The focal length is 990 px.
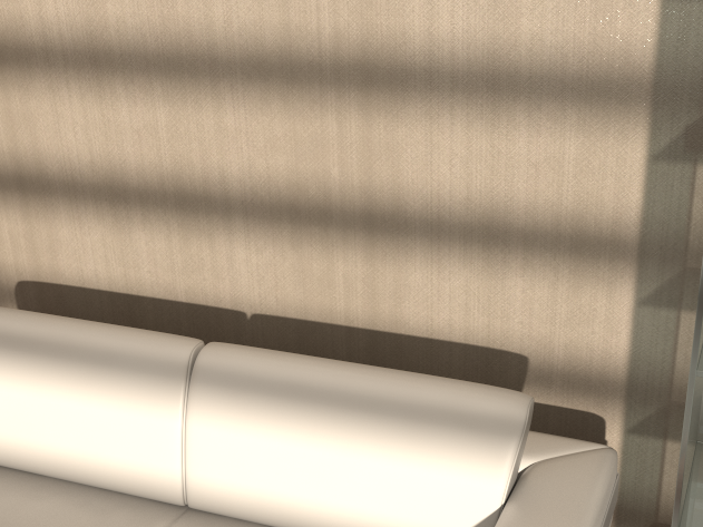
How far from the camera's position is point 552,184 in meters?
2.10

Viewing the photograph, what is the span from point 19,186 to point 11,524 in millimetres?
965

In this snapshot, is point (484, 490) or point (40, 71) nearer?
point (484, 490)

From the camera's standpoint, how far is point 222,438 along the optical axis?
6.81 feet

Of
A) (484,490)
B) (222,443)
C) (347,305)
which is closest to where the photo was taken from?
(484,490)

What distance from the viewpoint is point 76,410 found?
2.21 metres

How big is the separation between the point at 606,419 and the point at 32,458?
1322 mm

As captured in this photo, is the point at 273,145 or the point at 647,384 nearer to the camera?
the point at 647,384

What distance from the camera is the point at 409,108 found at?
218 centimetres

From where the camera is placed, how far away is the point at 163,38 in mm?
2367

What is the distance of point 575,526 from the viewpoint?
1.74 metres

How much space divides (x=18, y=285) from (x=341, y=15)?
1.28 meters

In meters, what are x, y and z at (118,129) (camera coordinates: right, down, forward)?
(-0.57, -0.33, 2.51)

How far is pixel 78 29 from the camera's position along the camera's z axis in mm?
2454

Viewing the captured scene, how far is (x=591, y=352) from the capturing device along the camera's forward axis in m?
2.20

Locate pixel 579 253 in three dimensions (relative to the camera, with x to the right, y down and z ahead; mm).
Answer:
(497, -22, 2131)

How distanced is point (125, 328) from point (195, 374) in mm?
234

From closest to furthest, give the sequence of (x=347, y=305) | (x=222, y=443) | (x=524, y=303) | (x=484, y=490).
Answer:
1. (x=484, y=490)
2. (x=222, y=443)
3. (x=524, y=303)
4. (x=347, y=305)

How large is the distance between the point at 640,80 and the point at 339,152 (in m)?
0.69

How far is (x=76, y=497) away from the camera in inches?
87.2

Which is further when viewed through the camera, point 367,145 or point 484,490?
point 367,145

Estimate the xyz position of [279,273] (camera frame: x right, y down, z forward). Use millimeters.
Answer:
(-178, 26, 2464)

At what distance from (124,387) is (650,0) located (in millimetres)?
1344
